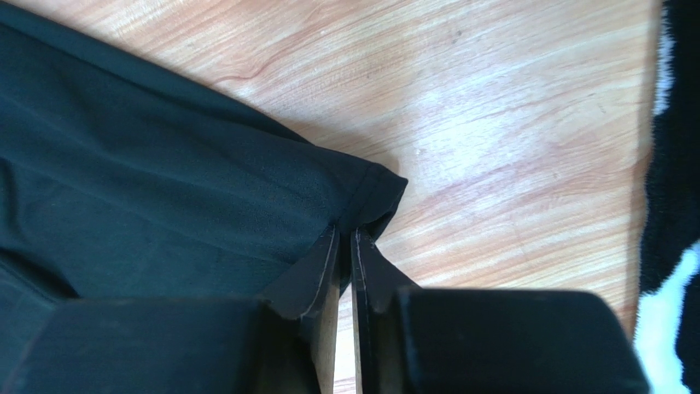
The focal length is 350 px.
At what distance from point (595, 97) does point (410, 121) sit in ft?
0.253

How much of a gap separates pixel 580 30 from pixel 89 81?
0.218 m

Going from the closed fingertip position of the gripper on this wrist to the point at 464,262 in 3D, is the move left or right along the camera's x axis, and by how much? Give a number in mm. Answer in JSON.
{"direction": "right", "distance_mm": 61}

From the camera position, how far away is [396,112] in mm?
158

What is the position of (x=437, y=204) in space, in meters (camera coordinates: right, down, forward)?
(0.045, 0.004, 0.171)

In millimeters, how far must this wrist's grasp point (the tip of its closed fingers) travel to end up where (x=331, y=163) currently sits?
34

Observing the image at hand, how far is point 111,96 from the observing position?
6.58 inches

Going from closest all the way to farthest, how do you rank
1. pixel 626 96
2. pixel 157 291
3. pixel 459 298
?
pixel 459 298
pixel 626 96
pixel 157 291

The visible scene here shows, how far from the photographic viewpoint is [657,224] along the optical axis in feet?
0.499

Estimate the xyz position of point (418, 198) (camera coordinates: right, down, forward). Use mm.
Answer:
(35, 2, 171)

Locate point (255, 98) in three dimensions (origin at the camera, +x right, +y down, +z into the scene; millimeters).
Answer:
(-42, -45, 164)

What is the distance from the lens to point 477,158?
0.161m

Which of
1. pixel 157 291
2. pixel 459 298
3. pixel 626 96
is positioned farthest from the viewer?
pixel 157 291

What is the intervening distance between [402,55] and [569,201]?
10.2 centimetres

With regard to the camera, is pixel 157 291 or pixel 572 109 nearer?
pixel 572 109

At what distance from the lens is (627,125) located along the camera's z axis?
149 mm

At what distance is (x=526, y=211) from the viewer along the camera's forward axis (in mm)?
167

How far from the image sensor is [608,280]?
0.569ft

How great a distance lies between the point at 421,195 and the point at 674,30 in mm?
112

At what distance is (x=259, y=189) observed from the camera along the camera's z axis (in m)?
0.167

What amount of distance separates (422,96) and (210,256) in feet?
0.452

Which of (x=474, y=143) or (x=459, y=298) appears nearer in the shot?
(x=459, y=298)

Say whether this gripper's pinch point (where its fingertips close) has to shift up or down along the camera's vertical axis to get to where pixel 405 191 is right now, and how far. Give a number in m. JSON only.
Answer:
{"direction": "up", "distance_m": 0.019}

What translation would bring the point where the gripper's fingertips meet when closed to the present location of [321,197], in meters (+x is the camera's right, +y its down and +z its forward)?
(-0.010, -0.016, 0.012)

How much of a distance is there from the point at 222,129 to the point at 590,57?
16.1 cm

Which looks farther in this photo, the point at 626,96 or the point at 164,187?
the point at 164,187

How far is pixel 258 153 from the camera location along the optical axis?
0.536ft
